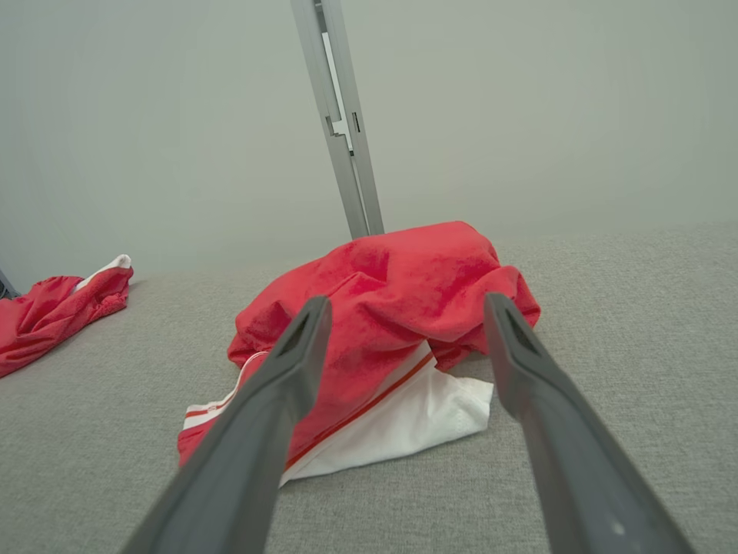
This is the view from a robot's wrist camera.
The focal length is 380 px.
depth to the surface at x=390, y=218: 78.0 centimetres
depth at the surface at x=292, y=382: 8.2 centimetres
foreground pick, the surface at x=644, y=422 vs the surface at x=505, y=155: the surface at x=644, y=422
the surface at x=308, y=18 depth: 63.0 centimetres
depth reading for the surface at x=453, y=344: 24.3 centimetres
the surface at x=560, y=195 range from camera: 69.0 centimetres
